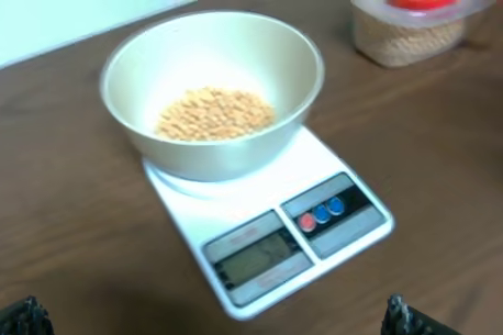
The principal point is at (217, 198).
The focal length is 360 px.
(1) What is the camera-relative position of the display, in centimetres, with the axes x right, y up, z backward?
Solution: (3.2, -4.3, -26.6)
